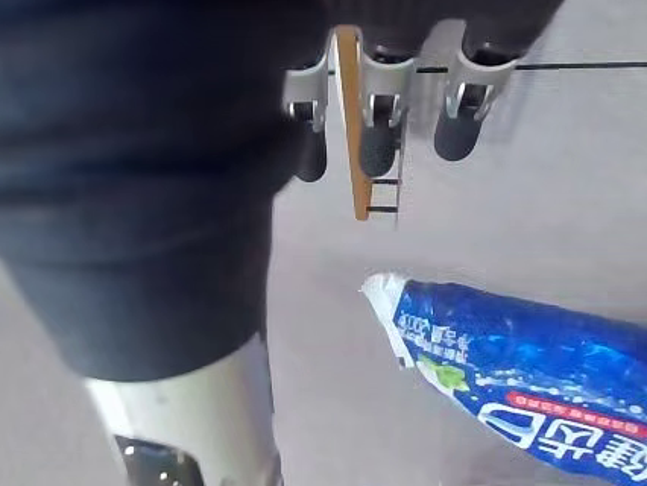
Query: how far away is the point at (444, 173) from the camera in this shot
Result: 60 centimeters.
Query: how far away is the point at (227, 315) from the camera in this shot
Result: 6 centimeters.
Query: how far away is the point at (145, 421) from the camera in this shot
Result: 6 centimeters.
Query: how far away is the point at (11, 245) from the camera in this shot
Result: 5 centimeters.
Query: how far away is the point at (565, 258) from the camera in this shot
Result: 75 centimeters.
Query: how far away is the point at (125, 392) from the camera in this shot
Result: 5 centimeters.
